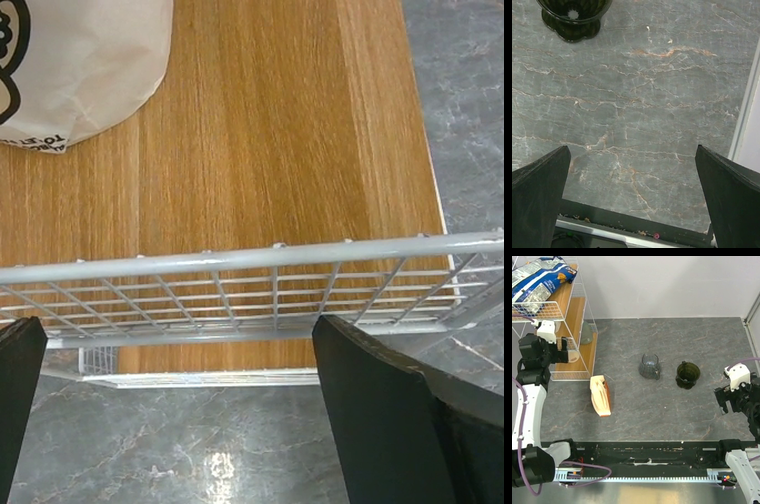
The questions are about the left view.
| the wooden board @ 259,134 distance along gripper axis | 6.3 centimeters |
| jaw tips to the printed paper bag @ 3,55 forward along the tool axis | 5.0 centimeters |
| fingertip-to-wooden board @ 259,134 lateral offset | right 2.9 centimeters |
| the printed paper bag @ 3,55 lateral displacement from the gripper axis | left 4.8 centimeters |
